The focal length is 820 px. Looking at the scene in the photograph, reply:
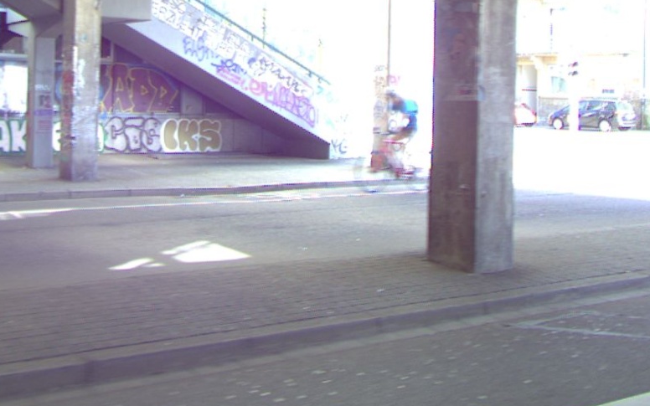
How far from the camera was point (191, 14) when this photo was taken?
16.3 metres

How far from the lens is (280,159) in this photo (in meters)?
16.9

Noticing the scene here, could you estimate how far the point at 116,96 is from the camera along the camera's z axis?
1751 cm

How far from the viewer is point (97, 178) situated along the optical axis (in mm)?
12788

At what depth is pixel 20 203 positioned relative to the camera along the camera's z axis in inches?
403

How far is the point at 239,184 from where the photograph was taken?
46.4 feet

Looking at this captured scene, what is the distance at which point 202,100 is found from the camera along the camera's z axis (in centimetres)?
1891

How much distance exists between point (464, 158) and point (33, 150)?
1011 centimetres

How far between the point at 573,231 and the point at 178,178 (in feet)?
21.7

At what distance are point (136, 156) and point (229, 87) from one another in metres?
2.93

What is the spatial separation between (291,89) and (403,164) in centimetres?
441

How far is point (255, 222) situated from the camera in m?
9.31

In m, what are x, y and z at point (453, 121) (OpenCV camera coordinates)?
(1.01, -0.64, 6.89)

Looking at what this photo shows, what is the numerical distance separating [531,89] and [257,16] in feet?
130

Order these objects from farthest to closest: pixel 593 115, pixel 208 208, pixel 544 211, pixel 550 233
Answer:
pixel 593 115 → pixel 544 211 → pixel 208 208 → pixel 550 233

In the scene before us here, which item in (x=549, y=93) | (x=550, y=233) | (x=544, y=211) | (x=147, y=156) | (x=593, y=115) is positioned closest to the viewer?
(x=550, y=233)

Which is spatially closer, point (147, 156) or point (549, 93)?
point (147, 156)

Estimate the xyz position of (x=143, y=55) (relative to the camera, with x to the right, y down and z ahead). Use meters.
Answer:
(-3.99, -3.10, 17.73)

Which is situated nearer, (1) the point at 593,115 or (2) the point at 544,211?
(2) the point at 544,211

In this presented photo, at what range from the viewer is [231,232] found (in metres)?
8.60

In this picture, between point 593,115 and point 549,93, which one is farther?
point 549,93

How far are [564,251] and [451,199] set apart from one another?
4.35ft

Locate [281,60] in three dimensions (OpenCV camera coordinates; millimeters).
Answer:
(-942, -2977, 17950)
